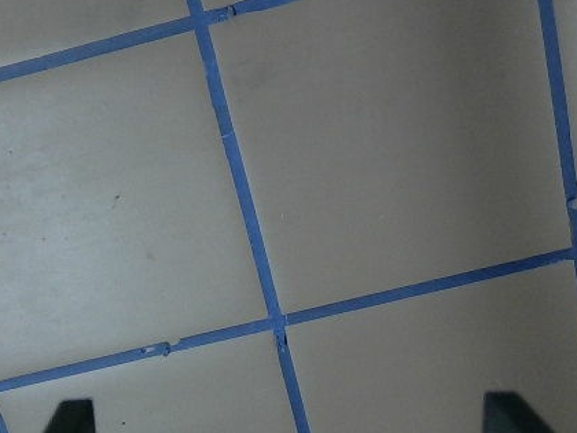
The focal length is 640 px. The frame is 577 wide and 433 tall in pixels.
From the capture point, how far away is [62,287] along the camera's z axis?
1.625ft

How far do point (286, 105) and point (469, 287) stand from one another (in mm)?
204

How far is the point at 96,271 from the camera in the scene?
0.493 meters

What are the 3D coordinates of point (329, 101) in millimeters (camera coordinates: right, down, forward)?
(29, -84, 464)

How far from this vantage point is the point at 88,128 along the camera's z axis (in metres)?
0.458

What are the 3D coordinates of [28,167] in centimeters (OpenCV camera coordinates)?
(-19.5, -3.7, 46.4)

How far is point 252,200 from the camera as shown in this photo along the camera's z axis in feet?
1.585

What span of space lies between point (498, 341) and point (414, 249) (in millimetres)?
106

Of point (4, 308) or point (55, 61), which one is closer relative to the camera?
point (55, 61)

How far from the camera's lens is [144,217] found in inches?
18.97

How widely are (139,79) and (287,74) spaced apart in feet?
0.351

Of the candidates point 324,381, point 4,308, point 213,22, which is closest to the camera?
point 213,22

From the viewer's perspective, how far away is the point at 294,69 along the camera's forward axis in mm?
456

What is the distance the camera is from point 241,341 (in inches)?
20.41

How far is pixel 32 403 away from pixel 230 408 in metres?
0.164

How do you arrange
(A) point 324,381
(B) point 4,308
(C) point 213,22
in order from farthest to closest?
1. (A) point 324,381
2. (B) point 4,308
3. (C) point 213,22

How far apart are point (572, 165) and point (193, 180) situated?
0.925 ft

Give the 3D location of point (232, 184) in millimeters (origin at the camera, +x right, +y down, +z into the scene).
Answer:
(-42, -24, 479)

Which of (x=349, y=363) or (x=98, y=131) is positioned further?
(x=349, y=363)

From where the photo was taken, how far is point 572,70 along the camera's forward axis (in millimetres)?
468

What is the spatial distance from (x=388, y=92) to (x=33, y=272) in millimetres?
303

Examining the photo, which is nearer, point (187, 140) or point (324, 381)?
point (187, 140)

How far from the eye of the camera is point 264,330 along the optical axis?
51.6 cm
